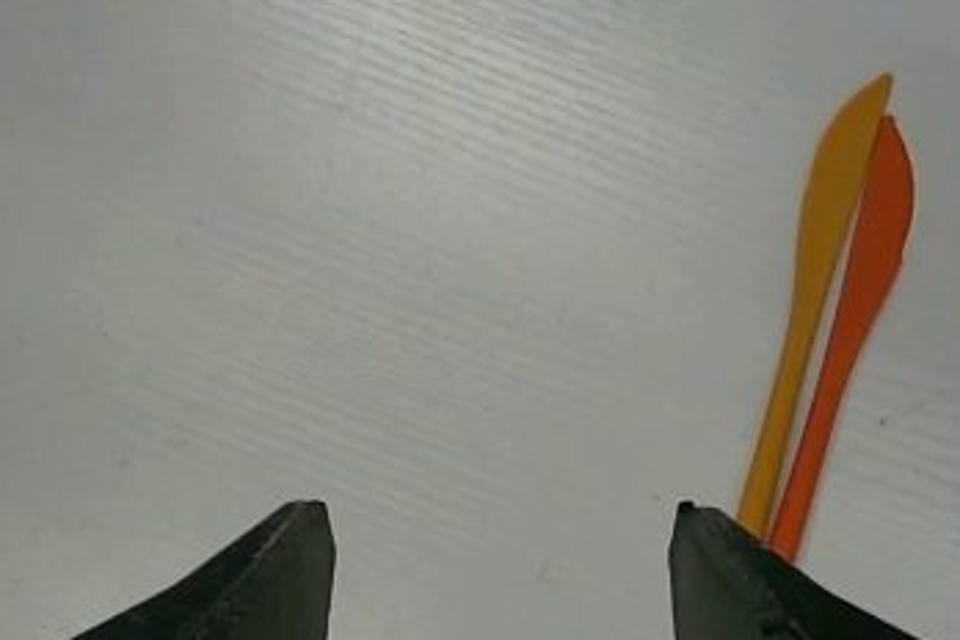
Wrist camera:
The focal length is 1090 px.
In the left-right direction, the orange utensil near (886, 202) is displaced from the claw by 0.102 metres right.
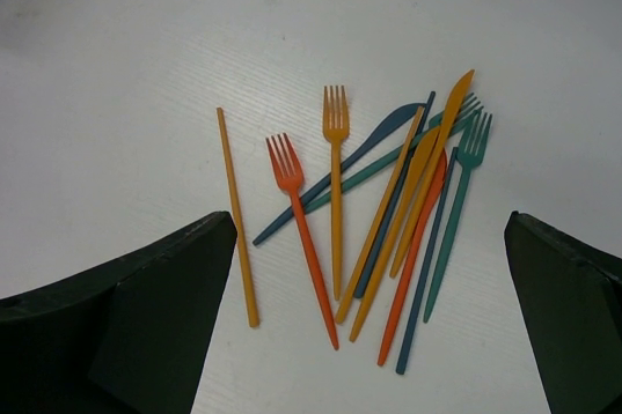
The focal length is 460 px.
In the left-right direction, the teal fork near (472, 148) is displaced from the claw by 0.088 metres right.
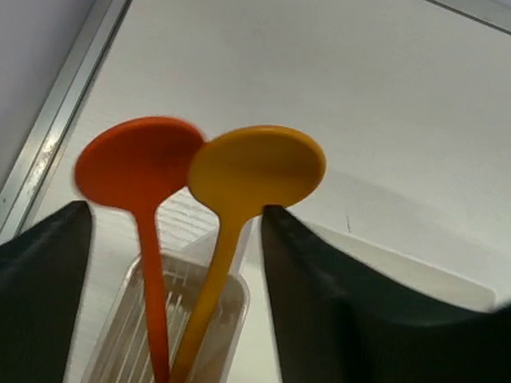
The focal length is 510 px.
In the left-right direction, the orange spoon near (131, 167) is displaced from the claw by 0.013 metres left.
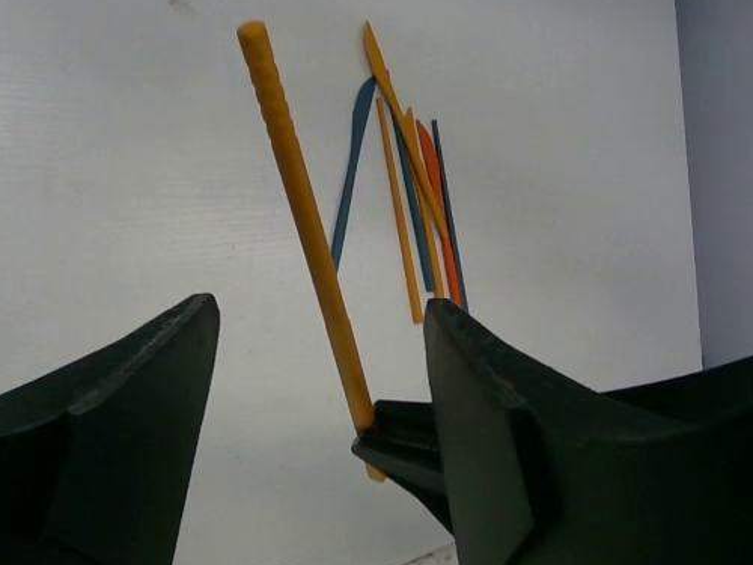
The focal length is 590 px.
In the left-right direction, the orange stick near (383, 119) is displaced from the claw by 0.037 metres right.
